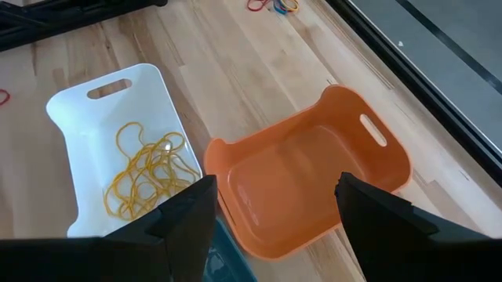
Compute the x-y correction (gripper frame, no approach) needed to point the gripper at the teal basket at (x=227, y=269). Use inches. left 1.7 inches; down 7.4 inches
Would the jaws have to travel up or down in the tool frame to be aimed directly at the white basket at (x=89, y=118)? down
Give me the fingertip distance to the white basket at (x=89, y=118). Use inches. about 13.7 inches
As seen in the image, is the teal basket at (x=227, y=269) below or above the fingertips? below
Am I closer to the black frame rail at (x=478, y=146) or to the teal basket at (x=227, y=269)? the teal basket
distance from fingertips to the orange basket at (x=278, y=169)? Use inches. about 9.6 inches
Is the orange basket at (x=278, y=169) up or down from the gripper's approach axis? down
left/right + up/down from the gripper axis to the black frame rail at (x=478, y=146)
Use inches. right 11.7 inches; down 2.9 inches
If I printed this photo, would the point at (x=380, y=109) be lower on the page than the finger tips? no
